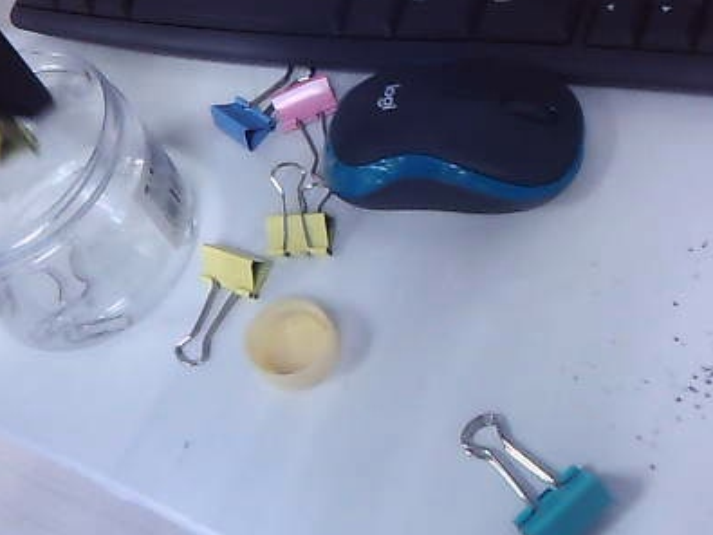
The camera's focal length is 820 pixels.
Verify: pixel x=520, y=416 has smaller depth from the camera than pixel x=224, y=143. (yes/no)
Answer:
Yes.
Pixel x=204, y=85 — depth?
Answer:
Roughly 393 millimeters from the viewpoint.
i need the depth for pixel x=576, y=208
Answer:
300 millimeters, roughly.
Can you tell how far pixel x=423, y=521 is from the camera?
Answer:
Roughly 255 millimeters from the viewpoint.
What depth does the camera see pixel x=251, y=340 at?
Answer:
Looks like 297 millimeters.
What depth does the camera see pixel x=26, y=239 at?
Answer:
The camera is 279 millimeters from pixel x=26, y=239.
